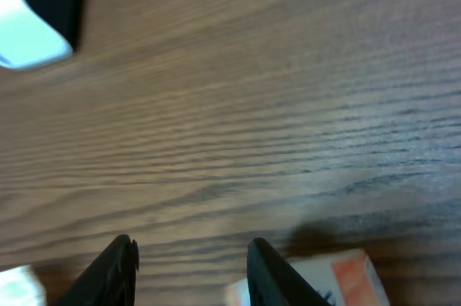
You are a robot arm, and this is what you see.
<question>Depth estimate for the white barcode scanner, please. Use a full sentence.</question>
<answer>From where the picture was taken, the white barcode scanner is about 19.8 cm away.</answer>
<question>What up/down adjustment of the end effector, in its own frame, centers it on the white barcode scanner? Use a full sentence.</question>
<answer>The TCP, moving up or down in the tool frame to center on the white barcode scanner, needs to go 6.5 cm up.</answer>
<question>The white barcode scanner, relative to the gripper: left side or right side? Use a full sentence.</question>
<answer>The lateral correction needed for the white barcode scanner is to the left.</answer>
